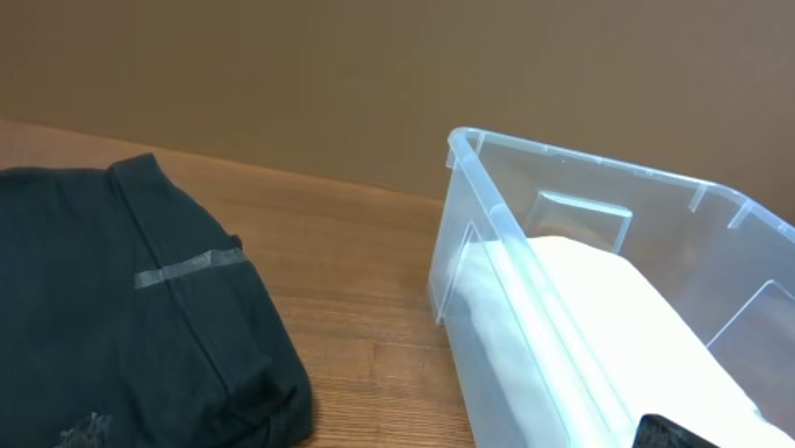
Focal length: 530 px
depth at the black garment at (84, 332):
11.0 inches
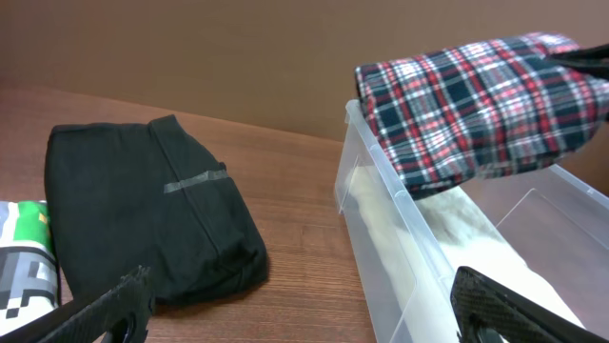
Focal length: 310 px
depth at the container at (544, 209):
15.4 inches
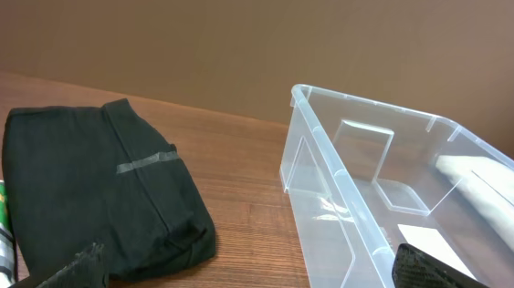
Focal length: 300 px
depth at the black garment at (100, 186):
11.5 inches
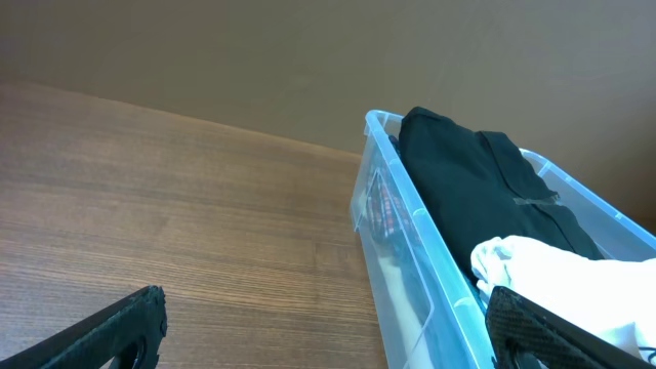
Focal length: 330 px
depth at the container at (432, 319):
8.2 inches
